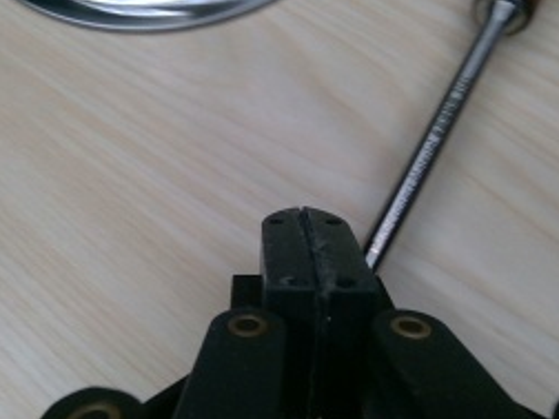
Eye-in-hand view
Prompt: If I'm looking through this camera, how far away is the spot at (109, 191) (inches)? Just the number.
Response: 5.2

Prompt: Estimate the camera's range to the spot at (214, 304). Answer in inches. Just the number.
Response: 4.8

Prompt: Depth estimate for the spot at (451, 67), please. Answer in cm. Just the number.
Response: 14.8

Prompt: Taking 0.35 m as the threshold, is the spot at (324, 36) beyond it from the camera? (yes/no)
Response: no

